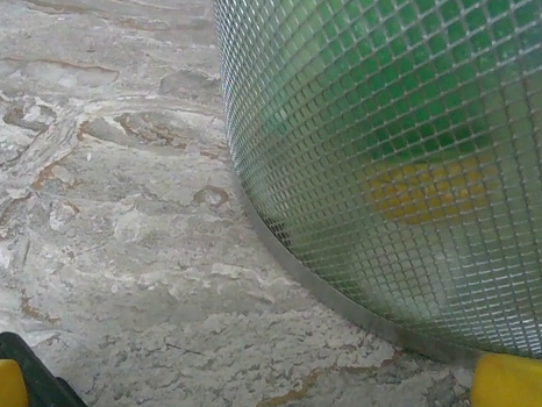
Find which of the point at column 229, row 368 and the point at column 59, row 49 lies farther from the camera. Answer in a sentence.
Looking at the point at column 229, row 368 and the point at column 59, row 49, the one further back is the point at column 59, row 49.
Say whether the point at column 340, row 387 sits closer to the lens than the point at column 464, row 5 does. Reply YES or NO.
NO.
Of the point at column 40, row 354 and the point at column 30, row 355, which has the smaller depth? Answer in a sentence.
Of the point at column 40, row 354 and the point at column 30, row 355, nearest the camera position is the point at column 30, row 355.
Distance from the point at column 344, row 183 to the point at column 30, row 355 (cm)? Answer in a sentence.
distance from the point at column 30, row 355 to the point at column 344, row 183 is roughly 8.9 centimetres
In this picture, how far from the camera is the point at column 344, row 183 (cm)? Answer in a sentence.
Along the camera's viewing axis, the point at column 344, row 183 is 11.8 centimetres out.
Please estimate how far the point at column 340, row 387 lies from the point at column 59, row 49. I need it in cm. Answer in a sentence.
The segment joining the point at column 340, row 387 and the point at column 59, row 49 has a length of 23.0 centimetres.
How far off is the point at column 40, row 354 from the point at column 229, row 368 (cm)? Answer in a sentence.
The point at column 229, row 368 and the point at column 40, row 354 sit about 6.4 centimetres from each other.
